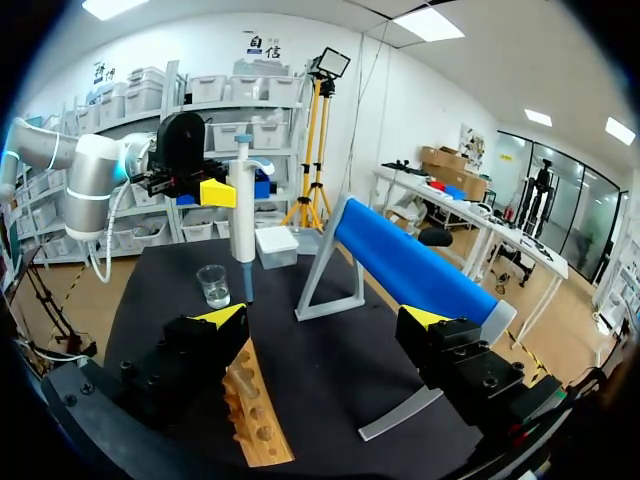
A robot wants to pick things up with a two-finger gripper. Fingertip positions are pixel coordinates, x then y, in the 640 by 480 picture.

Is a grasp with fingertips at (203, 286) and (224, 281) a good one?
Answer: No

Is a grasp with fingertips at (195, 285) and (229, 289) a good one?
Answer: Yes

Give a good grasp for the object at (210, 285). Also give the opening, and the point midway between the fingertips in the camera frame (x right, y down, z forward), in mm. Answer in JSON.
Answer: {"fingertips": [[196, 288], [232, 279]], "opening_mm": 87, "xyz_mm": [-244, 111, 413]}

